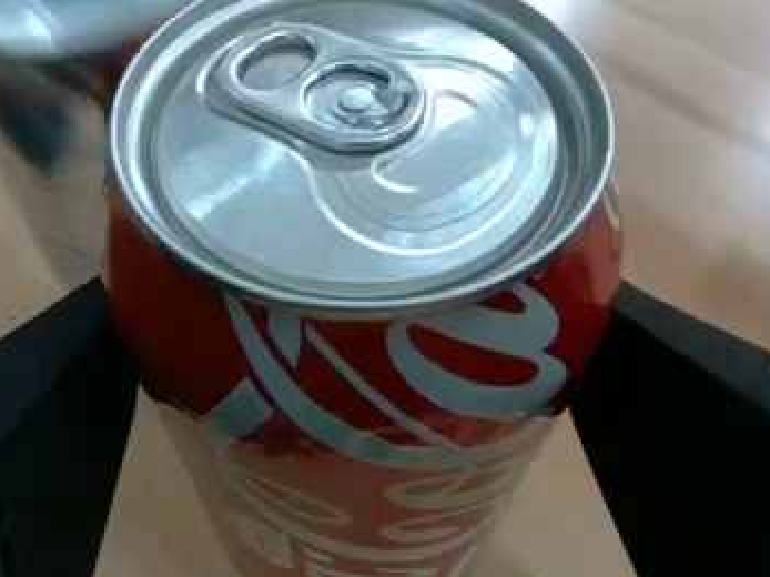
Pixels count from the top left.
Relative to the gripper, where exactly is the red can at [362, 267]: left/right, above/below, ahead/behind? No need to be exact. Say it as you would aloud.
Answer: left zero centimetres, up two centimetres and back three centimetres
